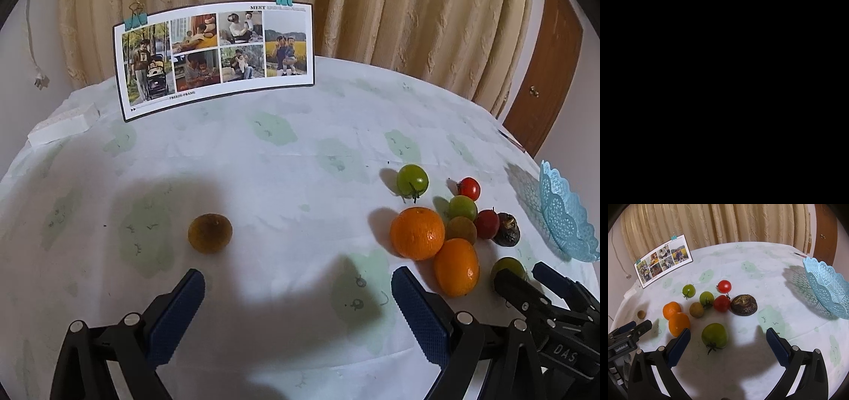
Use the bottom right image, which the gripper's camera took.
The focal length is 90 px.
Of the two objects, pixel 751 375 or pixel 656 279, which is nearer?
pixel 751 375

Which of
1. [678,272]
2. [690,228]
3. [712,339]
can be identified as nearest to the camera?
[712,339]

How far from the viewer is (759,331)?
0.125 meters

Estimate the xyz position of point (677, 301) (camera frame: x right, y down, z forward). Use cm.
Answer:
(-12.0, -0.3, 19.9)

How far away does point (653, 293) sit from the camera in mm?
256

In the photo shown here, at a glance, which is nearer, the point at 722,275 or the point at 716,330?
the point at 716,330

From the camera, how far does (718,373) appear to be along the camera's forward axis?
0.308 feet

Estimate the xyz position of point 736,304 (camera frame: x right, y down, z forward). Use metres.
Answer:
(0.014, 0.003, 0.140)

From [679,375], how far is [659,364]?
8.3 centimetres

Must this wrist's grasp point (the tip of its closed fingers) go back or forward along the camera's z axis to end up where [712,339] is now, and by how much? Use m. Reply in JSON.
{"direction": "back", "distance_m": 0.028}

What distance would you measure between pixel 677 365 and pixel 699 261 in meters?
0.354

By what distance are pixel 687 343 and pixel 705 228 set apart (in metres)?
0.820

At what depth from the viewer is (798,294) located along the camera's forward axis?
0.510 feet

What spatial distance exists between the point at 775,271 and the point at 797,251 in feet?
1.172

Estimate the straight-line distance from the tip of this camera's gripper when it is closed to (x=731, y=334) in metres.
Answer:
0.011

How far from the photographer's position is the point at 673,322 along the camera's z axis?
122mm

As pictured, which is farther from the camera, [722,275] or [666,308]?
[722,275]

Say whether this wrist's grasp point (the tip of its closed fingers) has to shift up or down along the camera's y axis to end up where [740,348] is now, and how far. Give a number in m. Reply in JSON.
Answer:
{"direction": "down", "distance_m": 0.025}

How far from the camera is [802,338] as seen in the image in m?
0.099

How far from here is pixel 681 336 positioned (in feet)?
0.297

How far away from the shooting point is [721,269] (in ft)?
0.854

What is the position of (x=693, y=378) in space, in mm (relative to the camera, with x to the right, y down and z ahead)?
(-47, 105, 89)

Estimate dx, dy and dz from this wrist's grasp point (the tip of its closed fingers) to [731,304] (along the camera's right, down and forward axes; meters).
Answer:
(0.006, -0.034, 0.016)

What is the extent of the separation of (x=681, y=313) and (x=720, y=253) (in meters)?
0.327

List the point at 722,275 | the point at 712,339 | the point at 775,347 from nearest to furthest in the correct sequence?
the point at 775,347, the point at 712,339, the point at 722,275

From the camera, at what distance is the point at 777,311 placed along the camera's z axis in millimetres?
140

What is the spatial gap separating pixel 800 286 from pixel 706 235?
2.526 ft
